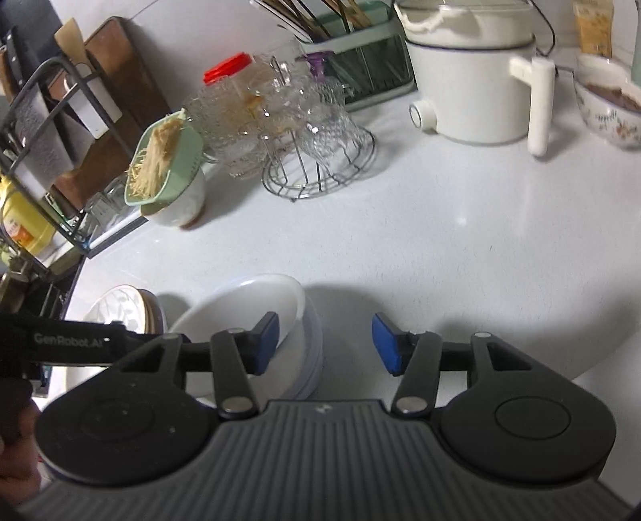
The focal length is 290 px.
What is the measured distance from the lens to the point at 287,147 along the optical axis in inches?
17.76

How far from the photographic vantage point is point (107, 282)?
43.5cm

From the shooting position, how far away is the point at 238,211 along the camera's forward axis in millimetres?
408

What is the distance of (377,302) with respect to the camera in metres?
0.25

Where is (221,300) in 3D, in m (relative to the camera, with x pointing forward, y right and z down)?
(0.183, -0.067, 0.036)

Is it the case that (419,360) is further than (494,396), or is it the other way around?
(419,360)

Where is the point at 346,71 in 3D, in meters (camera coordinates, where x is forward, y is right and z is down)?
(0.429, 0.036, -0.287)

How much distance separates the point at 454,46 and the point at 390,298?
0.26 meters

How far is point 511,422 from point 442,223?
25.5cm

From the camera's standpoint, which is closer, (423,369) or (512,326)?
(423,369)

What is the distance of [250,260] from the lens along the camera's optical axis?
336 millimetres

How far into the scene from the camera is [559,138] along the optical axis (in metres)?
0.29

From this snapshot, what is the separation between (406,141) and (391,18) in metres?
0.22

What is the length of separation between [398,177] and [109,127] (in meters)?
0.45

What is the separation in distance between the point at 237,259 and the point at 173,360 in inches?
11.09

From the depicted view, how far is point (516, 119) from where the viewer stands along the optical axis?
284 millimetres

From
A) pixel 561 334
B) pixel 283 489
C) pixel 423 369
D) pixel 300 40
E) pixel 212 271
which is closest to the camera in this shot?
pixel 283 489

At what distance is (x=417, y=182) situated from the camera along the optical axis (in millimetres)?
324

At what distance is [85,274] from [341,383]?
0.61 meters

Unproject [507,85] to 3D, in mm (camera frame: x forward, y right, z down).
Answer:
(246, 202, -177)

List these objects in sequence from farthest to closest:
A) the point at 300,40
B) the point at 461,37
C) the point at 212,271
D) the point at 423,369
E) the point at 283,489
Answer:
1. the point at 300,40
2. the point at 212,271
3. the point at 461,37
4. the point at 423,369
5. the point at 283,489

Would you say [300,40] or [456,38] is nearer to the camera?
[456,38]

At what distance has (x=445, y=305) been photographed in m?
0.23
